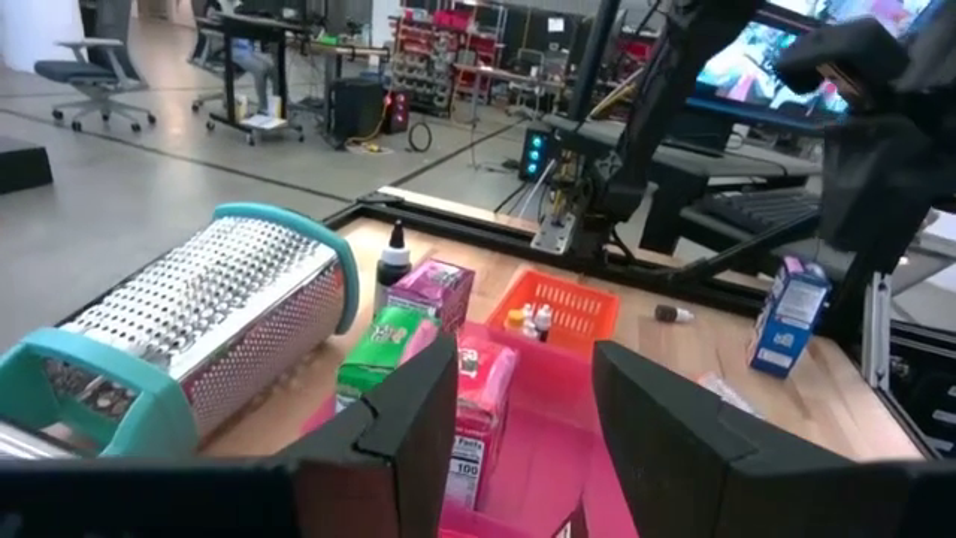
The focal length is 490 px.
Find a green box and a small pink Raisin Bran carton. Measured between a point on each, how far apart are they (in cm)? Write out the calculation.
Green box: at (404, 329), depth: about 28.9 cm
Small pink Raisin Bran carton: at (486, 357), depth: about 27.7 cm
Offset in the image plane: about 5.1 cm
Depth offset = 28.9 - 27.7 = 1.2 cm
Straight-line distance = sqrt(offset in the image plane^2 + depth offset^2) = sqrt(5.1^2 + 1.2^2) = 5.2 cm
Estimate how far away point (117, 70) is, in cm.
373.7
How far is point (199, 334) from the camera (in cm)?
31.7
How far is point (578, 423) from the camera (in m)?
0.42
